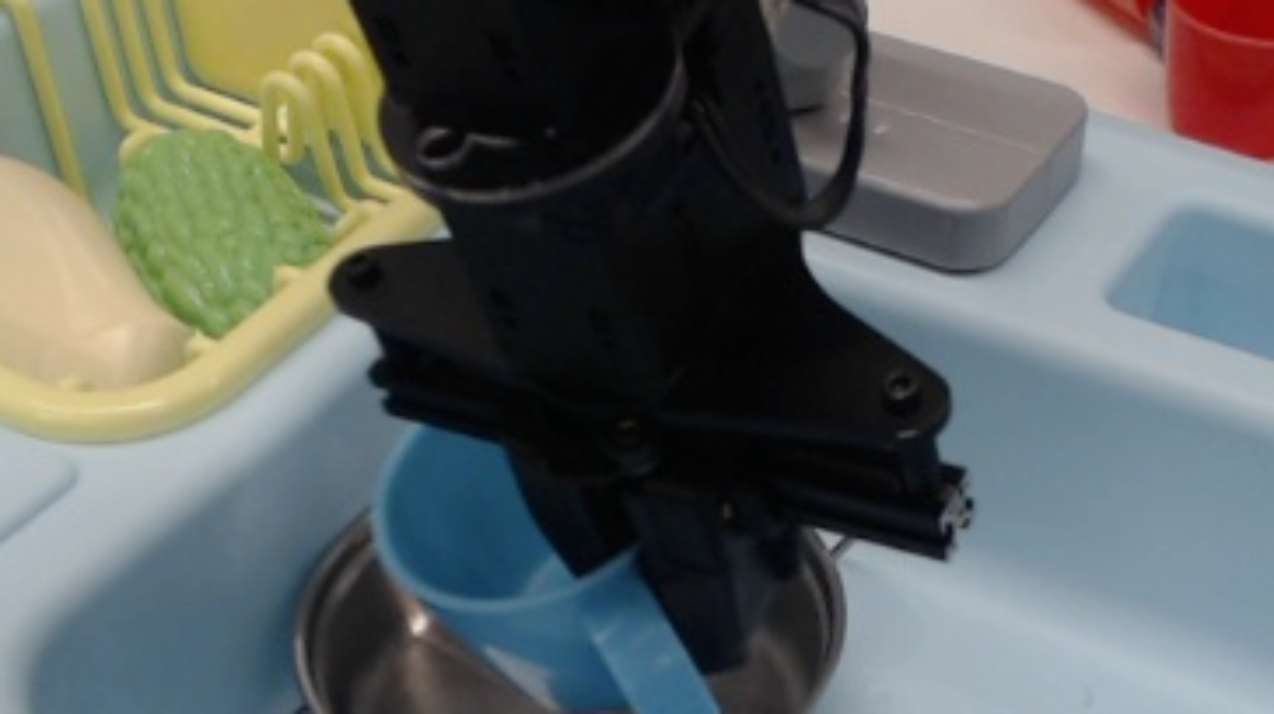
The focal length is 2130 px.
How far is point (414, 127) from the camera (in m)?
0.27
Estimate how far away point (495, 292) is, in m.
0.29
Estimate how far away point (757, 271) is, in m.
0.31
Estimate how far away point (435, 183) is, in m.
0.26
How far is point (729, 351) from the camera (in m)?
0.30
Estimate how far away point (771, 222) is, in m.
0.31
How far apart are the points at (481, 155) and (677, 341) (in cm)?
4.3
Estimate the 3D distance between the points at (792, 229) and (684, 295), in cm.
2.7
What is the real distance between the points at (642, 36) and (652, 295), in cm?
3.4
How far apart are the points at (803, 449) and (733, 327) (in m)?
0.02
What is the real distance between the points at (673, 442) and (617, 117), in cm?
6.4
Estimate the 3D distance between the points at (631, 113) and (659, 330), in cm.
3.6
